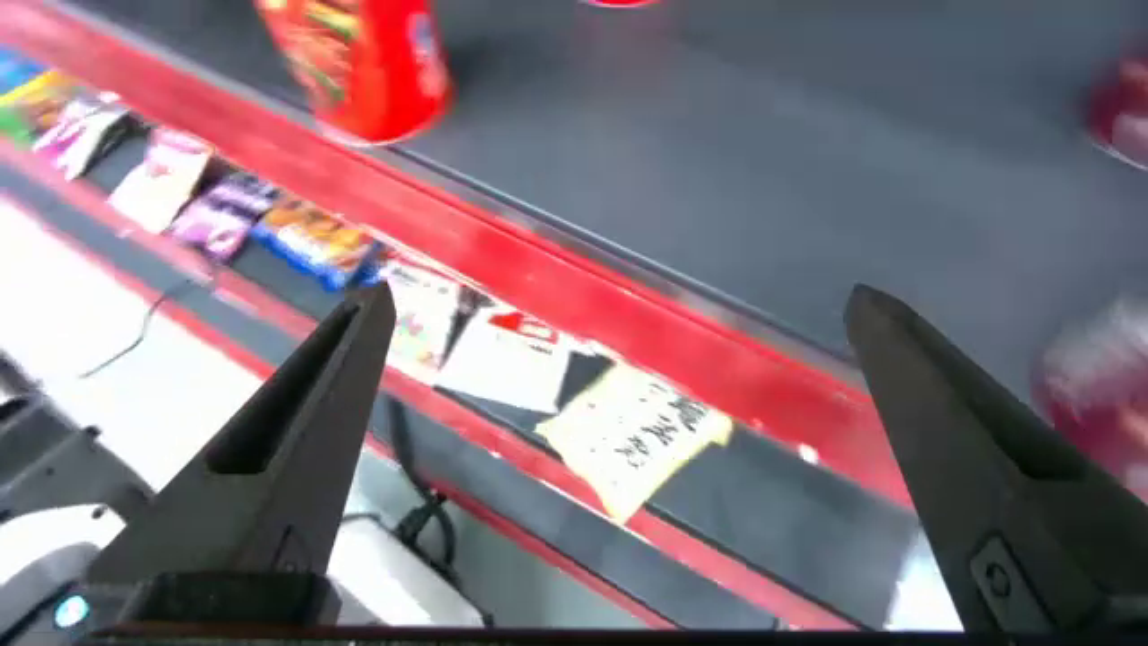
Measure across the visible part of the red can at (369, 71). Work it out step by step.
Real size ≈ 6.4 cm
Edge pixels: (295, 71), (447, 71)
Apparent size = 447 - 295 = 152 px
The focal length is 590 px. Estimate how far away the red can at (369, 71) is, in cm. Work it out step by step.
Depth = focal length · real size / apparent size = 590 · 6.4 / 152 = 24.8 cm
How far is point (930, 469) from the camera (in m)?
0.094
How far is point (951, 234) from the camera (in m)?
0.243
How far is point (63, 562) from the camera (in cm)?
32.8
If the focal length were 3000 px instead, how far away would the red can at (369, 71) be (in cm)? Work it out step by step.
Depth = focal length · real size / apparent size = 3000 · 6.4 / 152 = 126.3 cm
